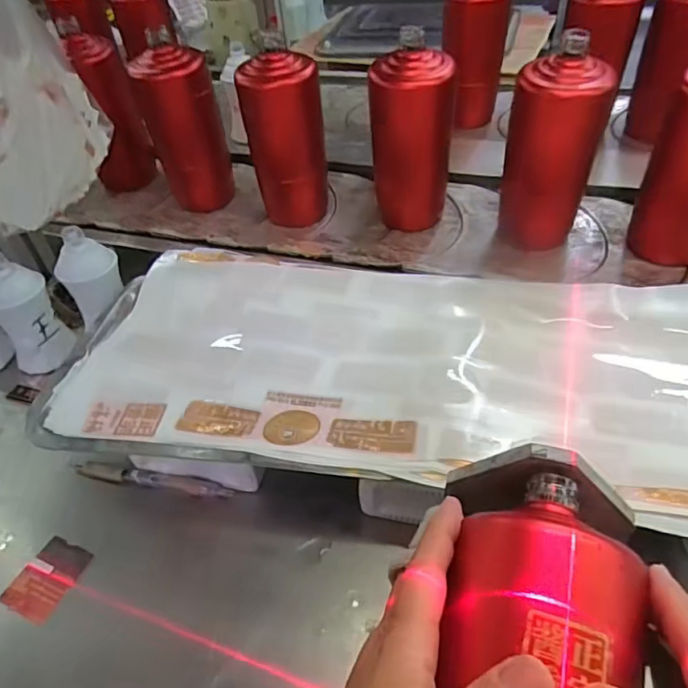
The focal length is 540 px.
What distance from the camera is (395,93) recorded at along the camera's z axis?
510 millimetres

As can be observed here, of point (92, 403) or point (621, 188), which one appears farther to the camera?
point (621, 188)

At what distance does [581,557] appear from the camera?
0.216 meters

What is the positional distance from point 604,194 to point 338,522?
486 mm

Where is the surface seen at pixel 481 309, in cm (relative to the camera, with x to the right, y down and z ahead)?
(11.4, -2.9, 45.0)

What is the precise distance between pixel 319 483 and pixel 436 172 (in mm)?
355

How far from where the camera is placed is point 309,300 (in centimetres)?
47.8

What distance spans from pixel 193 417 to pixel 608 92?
437 mm

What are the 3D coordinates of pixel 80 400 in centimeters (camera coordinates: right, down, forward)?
(-20.5, 4.4, 42.1)

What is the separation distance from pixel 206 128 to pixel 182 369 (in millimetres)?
321

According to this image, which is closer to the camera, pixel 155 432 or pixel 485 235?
pixel 155 432

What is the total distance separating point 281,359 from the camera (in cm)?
44.2

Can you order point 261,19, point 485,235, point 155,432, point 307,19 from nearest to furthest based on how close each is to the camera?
1. point 155,432
2. point 485,235
3. point 261,19
4. point 307,19

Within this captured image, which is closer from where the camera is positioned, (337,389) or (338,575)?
(338,575)

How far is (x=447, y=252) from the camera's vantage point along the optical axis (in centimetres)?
57.9

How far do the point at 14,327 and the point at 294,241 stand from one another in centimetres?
28.8

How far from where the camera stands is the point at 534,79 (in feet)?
1.534

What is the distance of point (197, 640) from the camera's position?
338 mm

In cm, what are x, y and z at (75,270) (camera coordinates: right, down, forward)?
(-24.9, -6.8, 50.1)

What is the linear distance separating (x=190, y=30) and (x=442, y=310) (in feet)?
3.547

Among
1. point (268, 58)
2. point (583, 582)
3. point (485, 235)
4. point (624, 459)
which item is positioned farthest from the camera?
point (485, 235)

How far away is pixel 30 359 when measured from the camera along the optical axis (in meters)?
0.526

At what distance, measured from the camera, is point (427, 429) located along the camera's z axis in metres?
0.366
